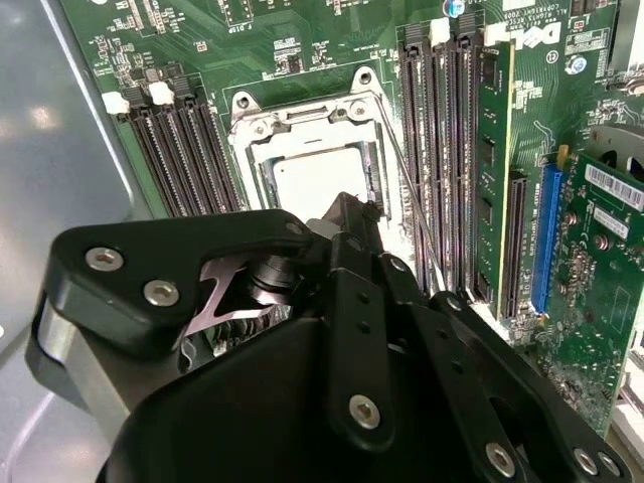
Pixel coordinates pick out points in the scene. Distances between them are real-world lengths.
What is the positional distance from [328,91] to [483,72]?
67 millimetres

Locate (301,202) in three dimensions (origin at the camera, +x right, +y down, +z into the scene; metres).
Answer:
(-0.010, -0.018, 0.199)

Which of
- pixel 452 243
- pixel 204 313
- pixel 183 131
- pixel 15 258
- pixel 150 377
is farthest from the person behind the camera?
pixel 452 243

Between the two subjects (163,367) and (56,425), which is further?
(56,425)

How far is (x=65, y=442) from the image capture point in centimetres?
13.6

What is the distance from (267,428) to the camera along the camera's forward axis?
0.205 feet

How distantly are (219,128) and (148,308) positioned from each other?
13.7 centimetres

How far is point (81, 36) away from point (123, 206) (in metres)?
0.074

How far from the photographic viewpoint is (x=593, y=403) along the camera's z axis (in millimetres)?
196

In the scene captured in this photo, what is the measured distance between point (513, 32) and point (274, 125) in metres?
0.112

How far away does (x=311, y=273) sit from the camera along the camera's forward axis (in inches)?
4.52

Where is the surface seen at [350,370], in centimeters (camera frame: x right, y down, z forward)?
(0.5, 2.4, 7.1)

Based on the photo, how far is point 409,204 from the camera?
20.9cm

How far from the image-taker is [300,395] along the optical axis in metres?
0.070

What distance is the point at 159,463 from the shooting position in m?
0.051

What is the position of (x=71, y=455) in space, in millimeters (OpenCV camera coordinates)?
(-87, 75, 137)

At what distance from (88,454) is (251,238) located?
113 millimetres

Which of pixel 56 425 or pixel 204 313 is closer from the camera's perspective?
pixel 204 313

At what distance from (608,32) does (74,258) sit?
216mm

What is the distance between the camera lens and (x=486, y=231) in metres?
0.200

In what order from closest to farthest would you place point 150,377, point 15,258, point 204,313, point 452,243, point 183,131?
point 150,377
point 204,313
point 15,258
point 183,131
point 452,243

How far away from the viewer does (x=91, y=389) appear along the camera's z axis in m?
0.070

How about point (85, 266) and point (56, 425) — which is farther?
point (56, 425)
